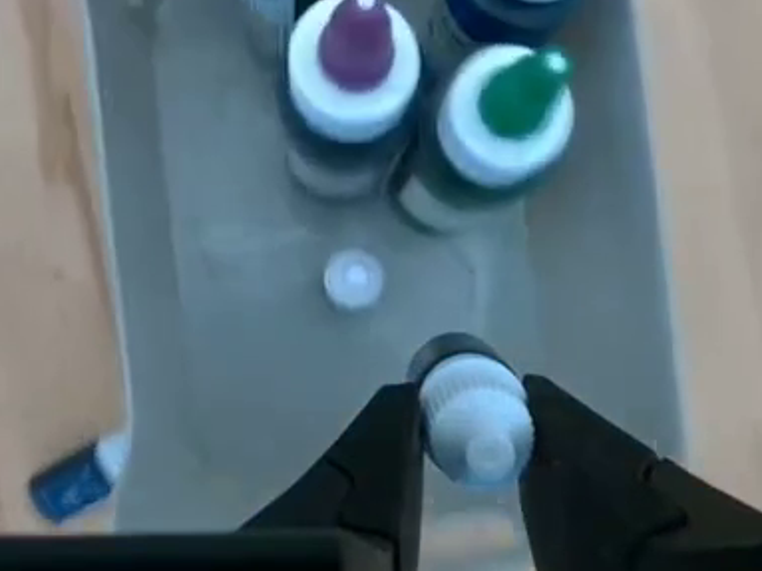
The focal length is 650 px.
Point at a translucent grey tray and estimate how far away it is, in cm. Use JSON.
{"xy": [253, 369], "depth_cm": 21.5}
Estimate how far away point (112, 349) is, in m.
0.211
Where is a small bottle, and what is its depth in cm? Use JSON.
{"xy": [492, 148], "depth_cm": 13.2}
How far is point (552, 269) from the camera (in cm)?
22.1
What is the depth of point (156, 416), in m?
0.210
